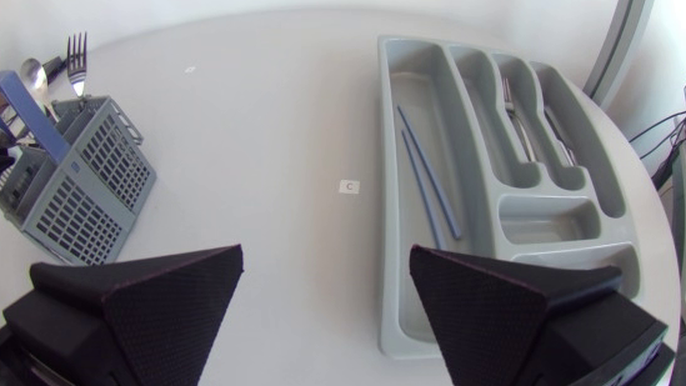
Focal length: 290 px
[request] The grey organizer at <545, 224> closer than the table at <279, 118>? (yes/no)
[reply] Yes.
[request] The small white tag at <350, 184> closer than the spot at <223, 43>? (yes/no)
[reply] Yes.
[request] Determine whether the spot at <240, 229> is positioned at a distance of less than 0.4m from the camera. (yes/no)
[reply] Yes.
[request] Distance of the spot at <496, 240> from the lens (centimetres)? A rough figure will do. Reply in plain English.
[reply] The z-distance from the camera to the spot at <496, 240> is 19cm.
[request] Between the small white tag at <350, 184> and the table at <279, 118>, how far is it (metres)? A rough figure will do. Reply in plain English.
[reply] As the crow flies, the table at <279, 118> to the small white tag at <350, 184> is 0.13m.
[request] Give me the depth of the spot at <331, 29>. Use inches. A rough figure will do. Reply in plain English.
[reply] In camera coordinates, the spot at <331, 29> has a depth of 19in.
